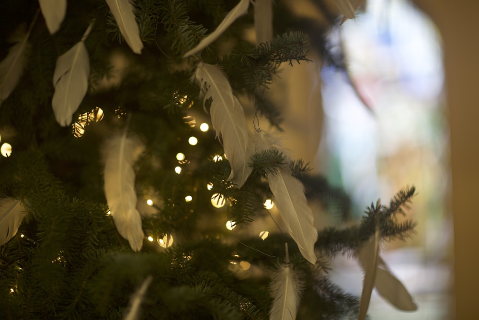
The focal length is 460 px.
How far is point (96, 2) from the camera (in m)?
0.519
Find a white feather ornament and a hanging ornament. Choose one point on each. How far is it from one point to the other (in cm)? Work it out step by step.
White feather ornament: pixel (290, 199), depth: about 46.8 cm
Hanging ornament: pixel (227, 120), depth: about 45.8 cm
Difference across the image: about 10.3 cm
Depth difference = 46.8 - 45.8 = 1.0 cm
Distance = sqrt(difference across the image^2 + depth difference^2) = sqrt(10.3^2 + 1.0^2) = 10.3 cm
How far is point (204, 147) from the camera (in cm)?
57.4
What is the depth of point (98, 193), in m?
0.511
